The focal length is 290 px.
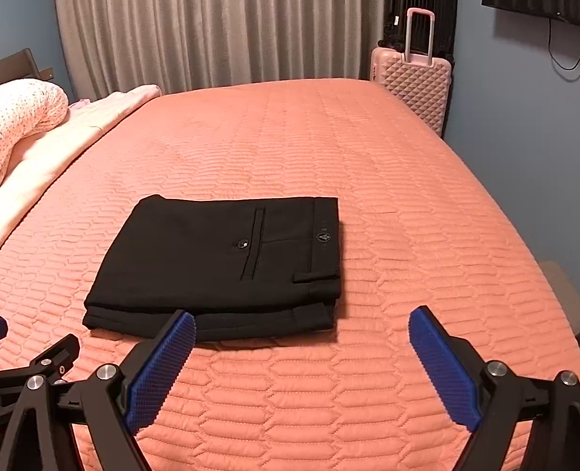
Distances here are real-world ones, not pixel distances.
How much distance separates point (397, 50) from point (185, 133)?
1.129 metres

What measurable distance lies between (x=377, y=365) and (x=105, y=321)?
0.312m

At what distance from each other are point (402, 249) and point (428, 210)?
0.387ft

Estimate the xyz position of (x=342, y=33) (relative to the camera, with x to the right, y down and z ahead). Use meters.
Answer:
(0.299, -1.174, 1.367)

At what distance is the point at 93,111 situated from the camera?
995mm

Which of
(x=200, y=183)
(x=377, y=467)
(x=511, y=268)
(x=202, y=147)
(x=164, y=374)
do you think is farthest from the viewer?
(x=202, y=147)

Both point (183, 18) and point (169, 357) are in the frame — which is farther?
point (183, 18)

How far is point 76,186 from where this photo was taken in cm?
58.8

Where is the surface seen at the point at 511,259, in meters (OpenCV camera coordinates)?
(0.344, 0.040, 0.355)

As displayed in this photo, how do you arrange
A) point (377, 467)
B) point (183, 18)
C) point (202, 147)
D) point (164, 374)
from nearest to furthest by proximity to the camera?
point (164, 374)
point (377, 467)
point (202, 147)
point (183, 18)

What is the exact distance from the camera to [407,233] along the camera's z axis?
41.1 centimetres

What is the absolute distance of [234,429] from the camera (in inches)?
8.71

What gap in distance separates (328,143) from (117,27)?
1731 millimetres

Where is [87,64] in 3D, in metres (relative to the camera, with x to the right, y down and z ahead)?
(-1.458, -1.198, 1.409)

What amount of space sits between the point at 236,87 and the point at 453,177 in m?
1.022

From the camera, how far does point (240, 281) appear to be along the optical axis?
0.317m

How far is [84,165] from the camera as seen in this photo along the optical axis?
2.221ft

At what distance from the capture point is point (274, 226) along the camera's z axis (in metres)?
0.383

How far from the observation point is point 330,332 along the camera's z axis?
29.6 cm

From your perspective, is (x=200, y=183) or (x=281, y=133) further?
(x=281, y=133)

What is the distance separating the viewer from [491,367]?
0.220 feet

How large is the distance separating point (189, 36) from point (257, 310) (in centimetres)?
174.6

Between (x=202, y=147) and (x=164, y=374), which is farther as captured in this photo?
(x=202, y=147)
